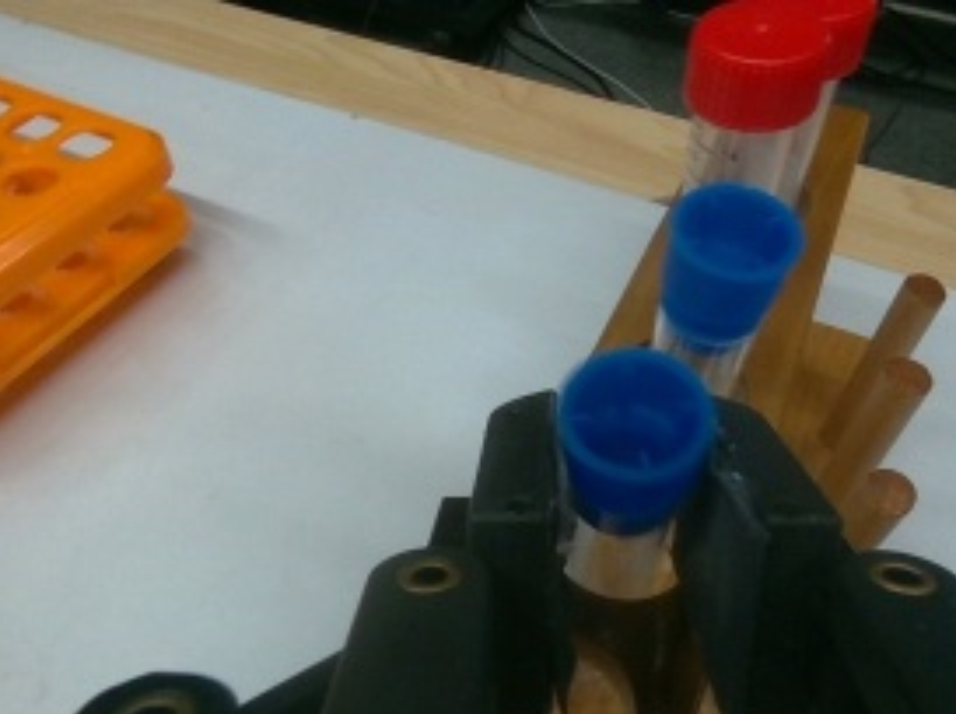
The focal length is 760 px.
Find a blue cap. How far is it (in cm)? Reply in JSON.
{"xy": [635, 414], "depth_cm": 8.8}
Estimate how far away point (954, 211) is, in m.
0.335
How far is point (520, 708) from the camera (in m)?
0.080
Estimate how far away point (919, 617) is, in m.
0.064
